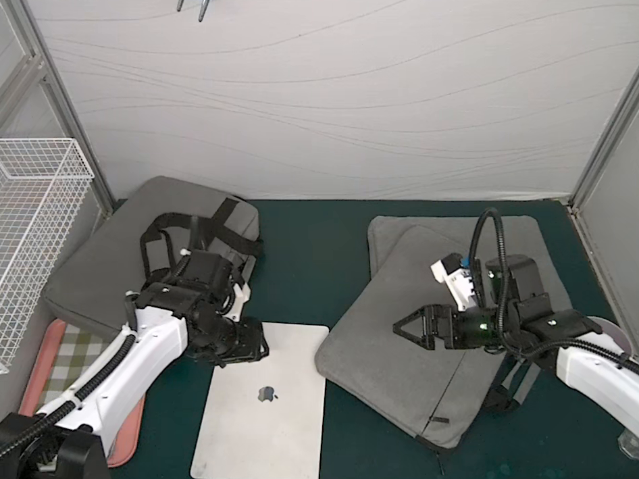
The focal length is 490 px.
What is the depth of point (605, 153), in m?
1.130
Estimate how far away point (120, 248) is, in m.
1.090
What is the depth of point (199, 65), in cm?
98.0
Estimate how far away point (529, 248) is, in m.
1.115
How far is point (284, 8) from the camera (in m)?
0.892
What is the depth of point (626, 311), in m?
1.097
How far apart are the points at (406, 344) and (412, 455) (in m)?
0.193
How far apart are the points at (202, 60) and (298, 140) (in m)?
0.266
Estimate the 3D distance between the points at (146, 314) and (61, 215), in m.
0.278
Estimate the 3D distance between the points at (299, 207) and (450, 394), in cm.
52.0
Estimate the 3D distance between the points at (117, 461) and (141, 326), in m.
0.416
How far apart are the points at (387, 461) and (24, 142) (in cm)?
78.6
